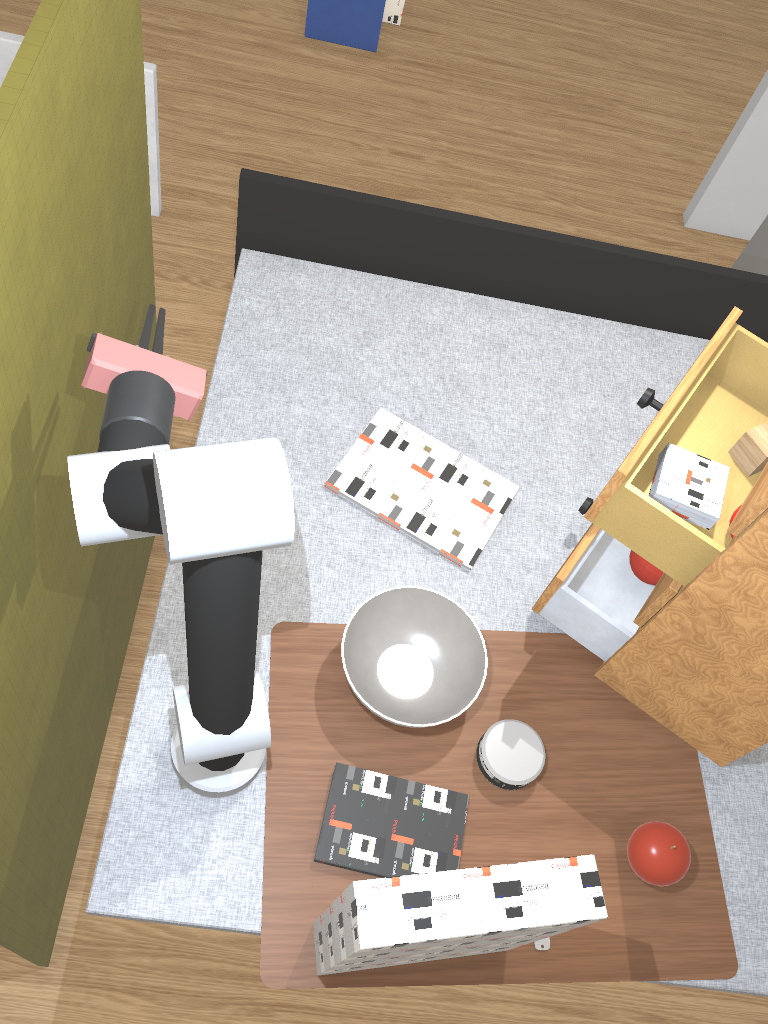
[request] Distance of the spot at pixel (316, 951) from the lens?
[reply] 42in
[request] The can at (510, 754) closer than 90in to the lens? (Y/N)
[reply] Y
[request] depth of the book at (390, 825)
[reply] 46in
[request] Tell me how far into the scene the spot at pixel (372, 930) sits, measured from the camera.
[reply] 32in
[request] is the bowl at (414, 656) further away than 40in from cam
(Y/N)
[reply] Y
